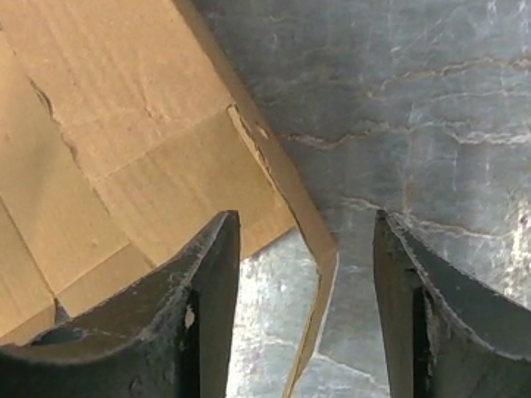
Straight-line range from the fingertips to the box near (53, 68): 3.6 in.
